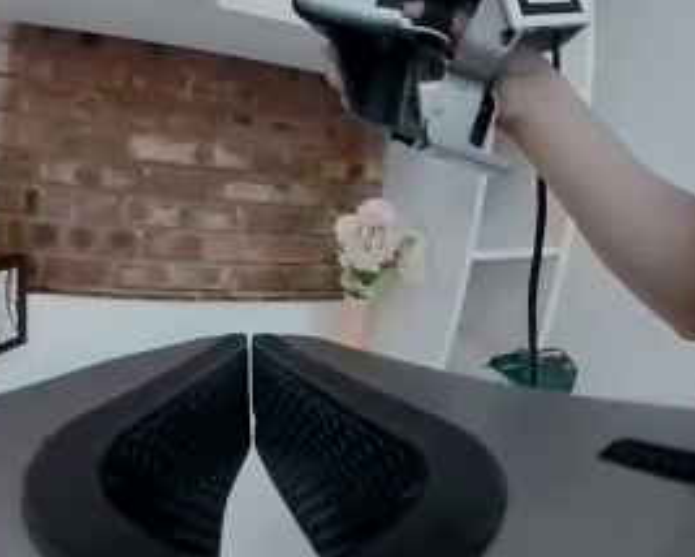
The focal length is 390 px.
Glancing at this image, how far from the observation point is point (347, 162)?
0.78 meters

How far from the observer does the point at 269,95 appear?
64.0cm

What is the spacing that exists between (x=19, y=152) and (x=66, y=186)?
0.319 feet

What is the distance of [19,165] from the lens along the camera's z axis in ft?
1.55

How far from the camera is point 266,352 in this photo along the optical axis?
0.363 feet

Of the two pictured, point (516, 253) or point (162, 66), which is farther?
point (516, 253)

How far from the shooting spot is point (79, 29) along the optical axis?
0.40m

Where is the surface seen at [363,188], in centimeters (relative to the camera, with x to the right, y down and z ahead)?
(3.6, -18.4, 82.0)

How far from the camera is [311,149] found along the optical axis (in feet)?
2.38

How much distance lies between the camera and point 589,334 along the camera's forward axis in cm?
98.8

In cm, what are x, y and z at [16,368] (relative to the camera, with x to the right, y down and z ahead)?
(-49.1, 17.9, 49.9)

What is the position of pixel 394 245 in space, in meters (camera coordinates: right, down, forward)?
(0.070, -0.046, 0.599)

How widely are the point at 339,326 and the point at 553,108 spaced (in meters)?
0.54

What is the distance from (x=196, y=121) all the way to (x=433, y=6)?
50.5 centimetres

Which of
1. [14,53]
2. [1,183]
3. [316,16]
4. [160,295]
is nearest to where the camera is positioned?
[316,16]

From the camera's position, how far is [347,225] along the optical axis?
2.022 ft

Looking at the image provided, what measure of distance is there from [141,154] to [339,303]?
1.529 ft

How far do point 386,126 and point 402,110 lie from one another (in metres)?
0.02

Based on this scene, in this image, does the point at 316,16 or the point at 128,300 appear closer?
the point at 316,16

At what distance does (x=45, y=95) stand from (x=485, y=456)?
0.69 m

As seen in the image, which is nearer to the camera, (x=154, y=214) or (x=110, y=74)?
(x=110, y=74)

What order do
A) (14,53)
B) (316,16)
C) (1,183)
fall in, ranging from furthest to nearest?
(1,183)
(14,53)
(316,16)

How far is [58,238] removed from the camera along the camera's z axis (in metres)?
0.55
